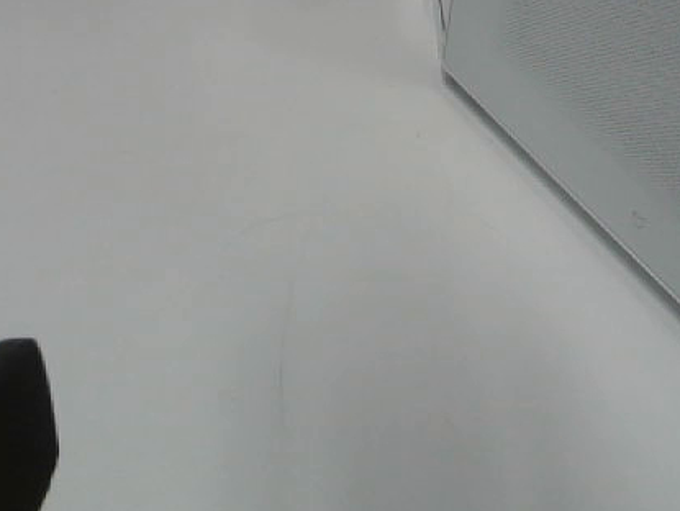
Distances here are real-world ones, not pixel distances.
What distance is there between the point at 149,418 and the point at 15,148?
20.8cm

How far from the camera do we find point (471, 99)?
53.0cm

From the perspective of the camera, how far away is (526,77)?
18.00 inches

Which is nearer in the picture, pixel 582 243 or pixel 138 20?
pixel 582 243

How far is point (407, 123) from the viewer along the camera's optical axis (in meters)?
0.52

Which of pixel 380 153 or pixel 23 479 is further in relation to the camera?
pixel 380 153

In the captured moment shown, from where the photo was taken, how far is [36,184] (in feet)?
1.59

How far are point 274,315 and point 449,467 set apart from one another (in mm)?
117

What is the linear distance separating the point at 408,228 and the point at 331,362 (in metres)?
0.10

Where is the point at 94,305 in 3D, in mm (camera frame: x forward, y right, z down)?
(433, -128, 25)

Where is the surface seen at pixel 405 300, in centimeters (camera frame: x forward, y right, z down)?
(43.5, 3.5, 2.4)

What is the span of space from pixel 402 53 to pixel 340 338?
9.25 inches

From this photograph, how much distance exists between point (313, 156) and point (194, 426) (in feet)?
0.60

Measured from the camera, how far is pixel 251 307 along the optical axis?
432mm

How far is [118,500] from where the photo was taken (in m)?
0.37

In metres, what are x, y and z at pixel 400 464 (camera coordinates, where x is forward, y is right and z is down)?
(0.382, 0.028, 0.094)

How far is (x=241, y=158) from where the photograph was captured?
0.50 metres

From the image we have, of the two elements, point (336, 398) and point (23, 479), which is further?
point (336, 398)

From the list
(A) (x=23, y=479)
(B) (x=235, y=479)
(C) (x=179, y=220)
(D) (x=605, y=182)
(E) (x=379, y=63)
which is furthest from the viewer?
(E) (x=379, y=63)

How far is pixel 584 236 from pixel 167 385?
0.791 feet

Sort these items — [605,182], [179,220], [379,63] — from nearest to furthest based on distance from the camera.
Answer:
[605,182] → [179,220] → [379,63]

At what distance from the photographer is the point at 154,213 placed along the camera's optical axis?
47.1cm

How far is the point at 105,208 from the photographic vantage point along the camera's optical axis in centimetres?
47.2
